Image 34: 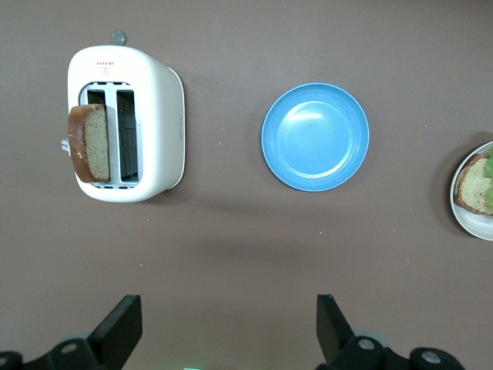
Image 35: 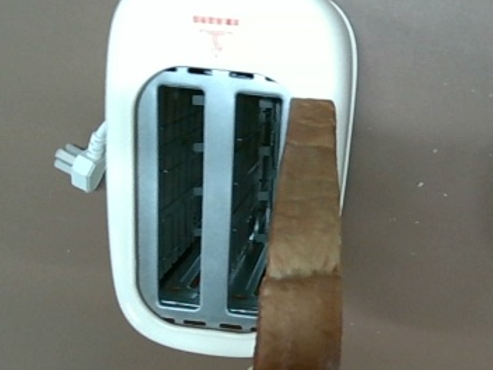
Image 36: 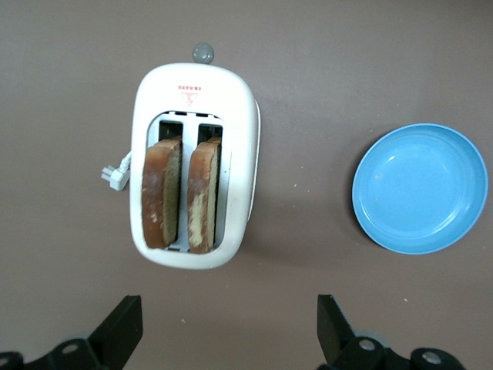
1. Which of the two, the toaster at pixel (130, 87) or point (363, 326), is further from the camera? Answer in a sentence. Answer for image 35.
Point (363, 326) sits farther back.
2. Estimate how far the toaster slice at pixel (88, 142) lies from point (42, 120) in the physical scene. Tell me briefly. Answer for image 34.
Estimated: 29 centimeters.
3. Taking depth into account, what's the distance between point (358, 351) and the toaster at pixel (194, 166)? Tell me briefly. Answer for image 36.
Roughly 19 centimeters in a straight line.
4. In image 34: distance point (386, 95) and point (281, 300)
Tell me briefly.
46 centimeters
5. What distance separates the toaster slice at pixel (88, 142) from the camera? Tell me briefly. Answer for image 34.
38 centimeters from the camera.
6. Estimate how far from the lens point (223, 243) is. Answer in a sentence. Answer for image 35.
Its depth is about 31 centimeters.
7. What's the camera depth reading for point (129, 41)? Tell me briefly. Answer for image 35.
Roughly 29 centimeters from the viewpoint.
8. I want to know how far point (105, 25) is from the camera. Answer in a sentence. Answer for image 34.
It's roughly 54 centimeters from the lens.
